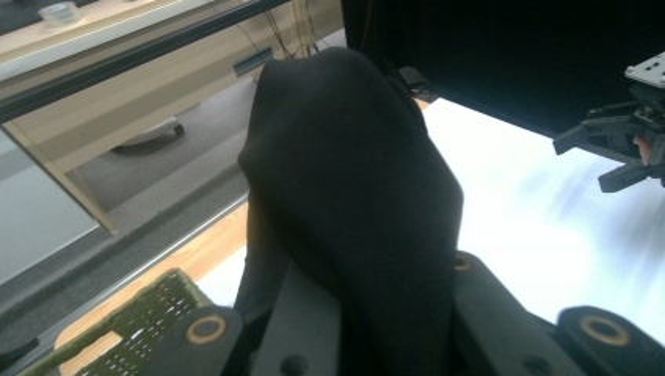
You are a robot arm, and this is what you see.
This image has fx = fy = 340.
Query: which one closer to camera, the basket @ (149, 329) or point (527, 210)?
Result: basket @ (149, 329)
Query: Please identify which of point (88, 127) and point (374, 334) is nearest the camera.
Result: point (374, 334)
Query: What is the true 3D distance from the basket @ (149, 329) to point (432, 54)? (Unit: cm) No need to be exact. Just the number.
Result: 159
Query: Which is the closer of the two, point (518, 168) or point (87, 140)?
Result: point (518, 168)
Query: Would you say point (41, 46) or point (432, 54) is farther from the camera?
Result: point (432, 54)
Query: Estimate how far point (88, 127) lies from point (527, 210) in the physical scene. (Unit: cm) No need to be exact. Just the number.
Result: 140
